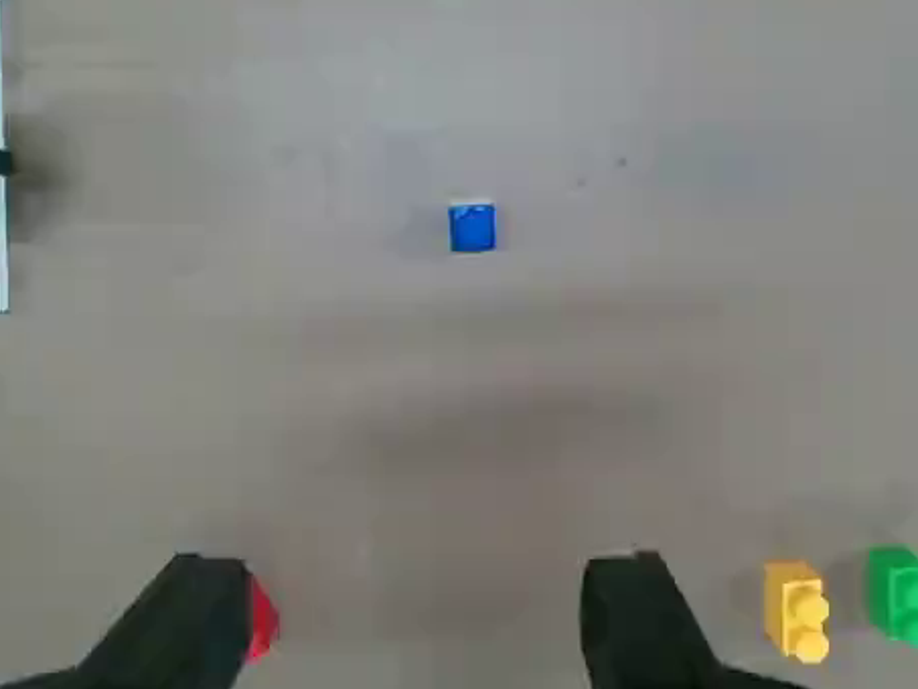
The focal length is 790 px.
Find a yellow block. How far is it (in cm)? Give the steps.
Location: (797, 615)
Endpoints: (796, 560), (796, 659)
Size in pixels = 659 - 560 = 99 px
Physical size ≈ 7.5 cm
Depth = focal length × physical size / size in pixels = 790 × 7.5 / 99 = 59.8 cm
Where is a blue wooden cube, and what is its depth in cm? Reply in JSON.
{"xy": [473, 227], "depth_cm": 53.2}
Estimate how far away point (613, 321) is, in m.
0.598
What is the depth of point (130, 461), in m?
0.601
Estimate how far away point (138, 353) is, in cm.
58.8
